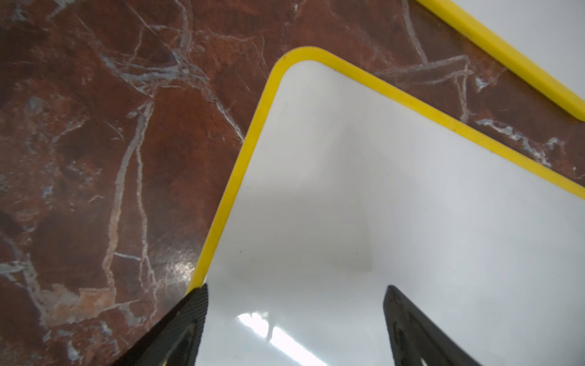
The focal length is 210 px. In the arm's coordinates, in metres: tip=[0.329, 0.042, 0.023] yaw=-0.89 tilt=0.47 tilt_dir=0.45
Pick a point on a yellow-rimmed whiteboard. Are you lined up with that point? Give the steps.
Yellow-rimmed whiteboard: pixel (372, 195)
Spot straight below the gripper: (288, 285)
Error right in the picture ≈ 0.045 m
Error up in the picture ≈ 0.043 m
Picture right, in the arm's axes = (cos(yaw), sin(yaw)) = (cos(-0.89), sin(-0.89)) = (0.629, -0.777)
Picture up, in the arm's axes = (-sin(yaw), cos(yaw)) = (0.777, 0.629)
Move = error right × picture right + error up × picture up = 0.045 × (0.629, -0.777) + 0.043 × (0.777, 0.629) = (0.062, -0.008) m
New position = tip + move = (0.329, 0.042) + (0.062, -0.008) = (0.391, 0.034) m
Length of the move = √(0.062² + (-0.008)²) = 0.063 m
Lined up (within 0.02 m)? 0.063 ≥ 0.02, so no
